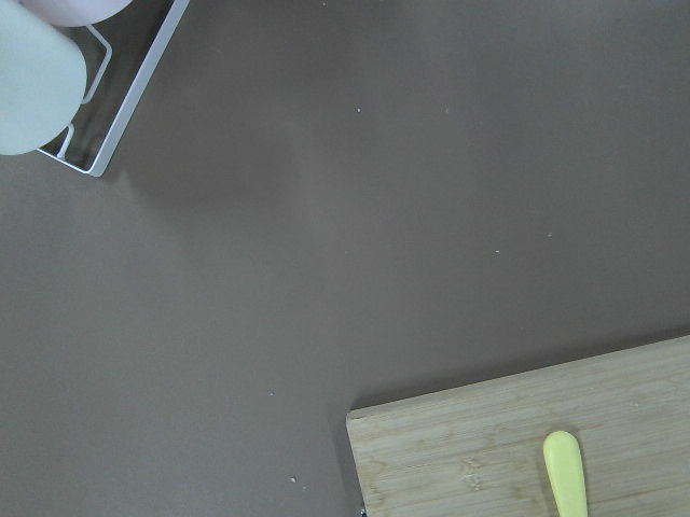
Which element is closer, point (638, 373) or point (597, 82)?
point (638, 373)

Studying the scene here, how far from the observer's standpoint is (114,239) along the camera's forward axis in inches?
14.09

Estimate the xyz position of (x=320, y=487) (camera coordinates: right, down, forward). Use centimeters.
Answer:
(-1.7, 15.5, 34.4)

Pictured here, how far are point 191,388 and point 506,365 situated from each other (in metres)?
0.217

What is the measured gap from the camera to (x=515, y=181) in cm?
34.0

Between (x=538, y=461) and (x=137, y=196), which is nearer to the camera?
(x=538, y=461)

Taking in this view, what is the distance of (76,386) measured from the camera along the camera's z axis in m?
0.358

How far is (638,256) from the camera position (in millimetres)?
333

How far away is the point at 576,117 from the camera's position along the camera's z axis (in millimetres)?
338

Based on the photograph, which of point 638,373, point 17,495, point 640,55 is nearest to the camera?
point 638,373

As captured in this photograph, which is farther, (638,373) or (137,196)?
(137,196)

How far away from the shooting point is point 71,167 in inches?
13.56

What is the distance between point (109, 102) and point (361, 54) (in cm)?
18.2

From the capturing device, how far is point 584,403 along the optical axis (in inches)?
12.49

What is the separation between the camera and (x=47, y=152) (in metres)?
0.348

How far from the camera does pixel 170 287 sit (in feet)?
1.163

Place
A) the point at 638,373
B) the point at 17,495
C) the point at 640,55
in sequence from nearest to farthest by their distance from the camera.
1. the point at 638,373
2. the point at 640,55
3. the point at 17,495

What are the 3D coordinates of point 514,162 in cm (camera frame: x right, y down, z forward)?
(11.5, -6.8, 34.0)

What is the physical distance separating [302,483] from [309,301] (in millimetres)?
125

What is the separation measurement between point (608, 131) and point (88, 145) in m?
0.360

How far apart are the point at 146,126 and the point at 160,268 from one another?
0.102m

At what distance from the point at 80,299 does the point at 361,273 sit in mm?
202

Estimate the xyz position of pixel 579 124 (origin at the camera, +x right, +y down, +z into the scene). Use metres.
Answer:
(0.158, -0.093, 0.338)
